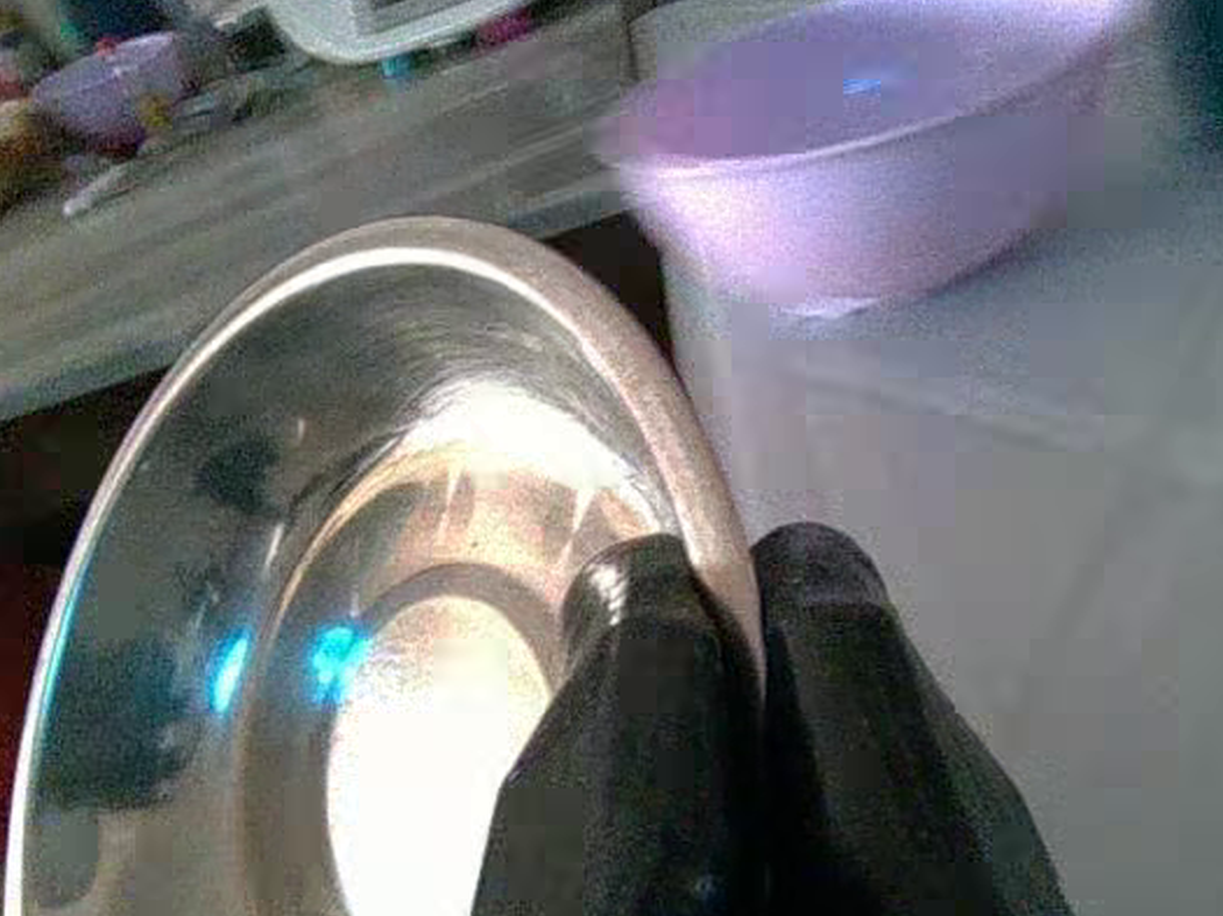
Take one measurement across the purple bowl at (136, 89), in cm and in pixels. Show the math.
True size: about 12.2 cm
Endpoints: (60, 121), (185, 70)
Size in pixels = sqrt((185 - 60)^2 + (121 - 70)^2) = 135 px
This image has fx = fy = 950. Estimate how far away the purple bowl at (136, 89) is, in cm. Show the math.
Depth = focal length * true size / size in pixels = 950 * 12.2 / 135 = 85.9 cm
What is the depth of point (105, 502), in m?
0.156
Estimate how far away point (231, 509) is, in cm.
16.5
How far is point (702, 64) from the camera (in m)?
0.282
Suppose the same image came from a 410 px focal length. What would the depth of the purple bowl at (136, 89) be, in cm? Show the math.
Depth = focal length * true size / size in pixels = 410 * 12.2 / 135 = 37.1 cm
